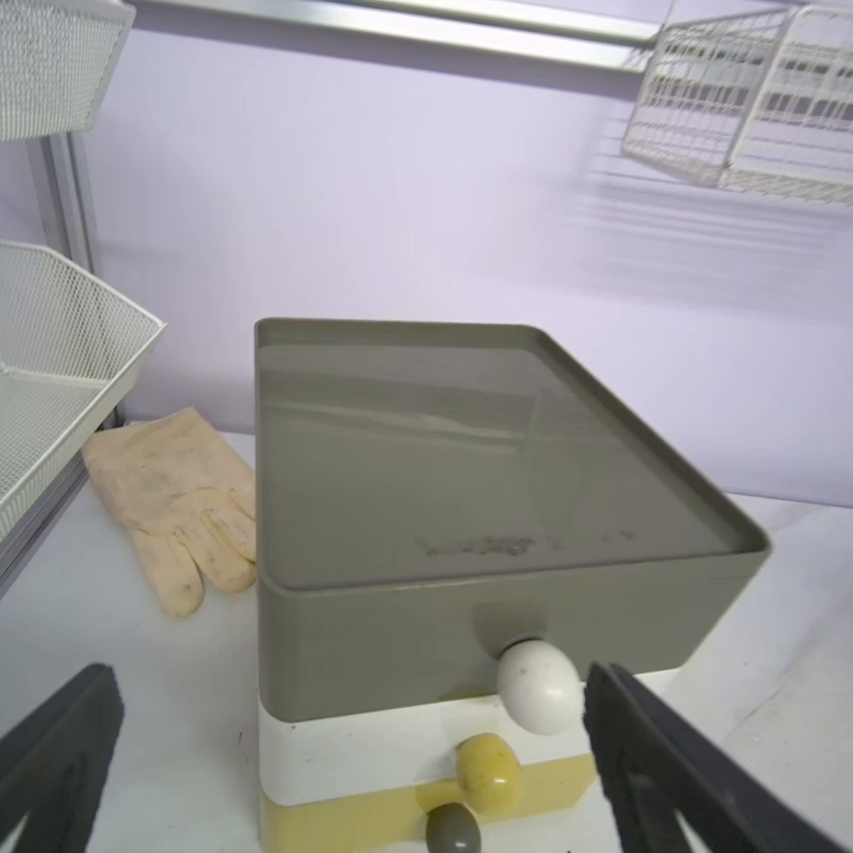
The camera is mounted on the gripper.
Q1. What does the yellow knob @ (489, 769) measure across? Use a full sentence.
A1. The real width of the yellow knob @ (489, 769) is roughly 2.8 centimeters.

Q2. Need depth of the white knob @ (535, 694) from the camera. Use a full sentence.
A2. From the lens, the white knob @ (535, 694) is about 16.6 centimeters away.

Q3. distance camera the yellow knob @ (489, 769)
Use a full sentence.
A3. The yellow knob @ (489, 769) is at a depth of 20.5 centimeters.

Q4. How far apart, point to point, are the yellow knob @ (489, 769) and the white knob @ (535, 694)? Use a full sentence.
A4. From the yellow knob @ (489, 769) to the white knob @ (535, 694) it is 6.5 centimeters.

